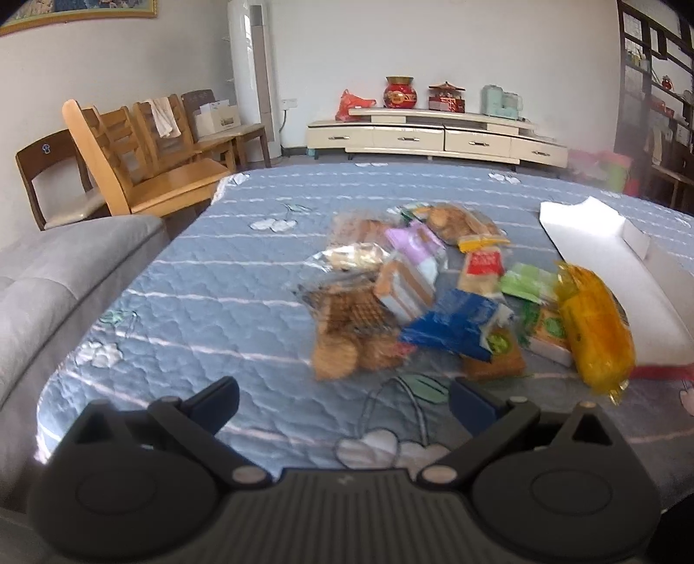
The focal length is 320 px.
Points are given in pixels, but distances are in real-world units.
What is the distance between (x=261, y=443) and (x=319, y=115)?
2985 millimetres

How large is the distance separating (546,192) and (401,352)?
1.668ft

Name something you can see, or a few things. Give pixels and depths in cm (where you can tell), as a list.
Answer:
- yellow bag (597, 332): 16.5 cm
- blue packet (451, 323): 19.5 cm
- cream TV cabinet (433, 136): 229.3 cm
- blue quilted table (208, 303): 28.6 cm
- grey sofa (47, 295)

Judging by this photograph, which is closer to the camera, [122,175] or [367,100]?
[122,175]

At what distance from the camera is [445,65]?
6.775ft

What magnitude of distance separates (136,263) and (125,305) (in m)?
0.41

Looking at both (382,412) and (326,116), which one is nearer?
(382,412)

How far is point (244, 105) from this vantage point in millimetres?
2254

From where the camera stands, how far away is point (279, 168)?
63.8cm

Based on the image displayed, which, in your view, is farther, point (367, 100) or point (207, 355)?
point (367, 100)

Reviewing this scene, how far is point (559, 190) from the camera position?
0.52 metres

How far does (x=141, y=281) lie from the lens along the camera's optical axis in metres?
0.33

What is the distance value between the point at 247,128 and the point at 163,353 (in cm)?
222.0

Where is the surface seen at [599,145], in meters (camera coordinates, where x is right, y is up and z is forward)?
(2.368, 1.519, 2.076)

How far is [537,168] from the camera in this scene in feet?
7.65

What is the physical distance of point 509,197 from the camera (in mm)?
470

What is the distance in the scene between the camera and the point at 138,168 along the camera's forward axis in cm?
140.2

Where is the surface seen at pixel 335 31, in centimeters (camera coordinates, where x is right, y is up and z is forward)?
(-9.6, 234.5, 202.2)
